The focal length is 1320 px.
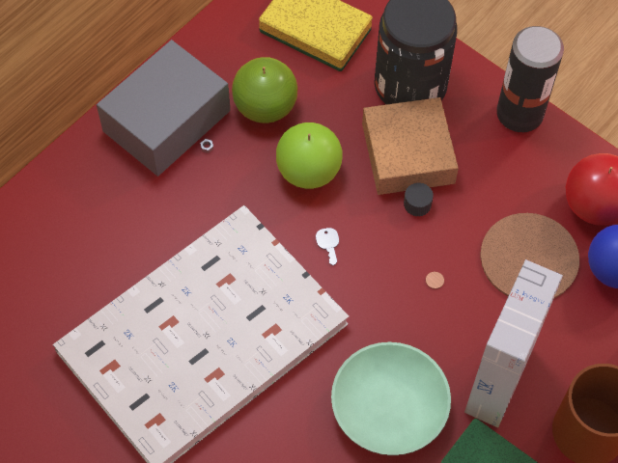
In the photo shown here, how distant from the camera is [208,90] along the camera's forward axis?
1.430 meters

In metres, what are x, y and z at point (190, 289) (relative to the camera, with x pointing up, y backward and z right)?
(-0.060, -1.359, -0.121)

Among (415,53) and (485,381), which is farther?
(415,53)

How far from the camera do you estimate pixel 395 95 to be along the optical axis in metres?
1.456

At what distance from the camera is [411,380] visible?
4.369ft

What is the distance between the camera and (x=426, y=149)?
1422 mm

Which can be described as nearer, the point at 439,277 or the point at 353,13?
the point at 439,277

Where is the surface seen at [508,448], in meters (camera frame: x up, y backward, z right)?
(-0.208, -1.273, 0.192)

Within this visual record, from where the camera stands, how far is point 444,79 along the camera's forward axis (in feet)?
4.742

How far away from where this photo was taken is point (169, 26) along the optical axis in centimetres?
178.2

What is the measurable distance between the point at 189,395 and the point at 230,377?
4.4cm

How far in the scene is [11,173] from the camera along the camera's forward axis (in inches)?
66.59

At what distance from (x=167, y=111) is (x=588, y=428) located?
21.65 inches

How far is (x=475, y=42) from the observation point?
2450 mm

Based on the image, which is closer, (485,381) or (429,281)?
(485,381)

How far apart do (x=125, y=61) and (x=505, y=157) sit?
560mm

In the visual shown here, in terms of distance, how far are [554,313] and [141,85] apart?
1.650 ft
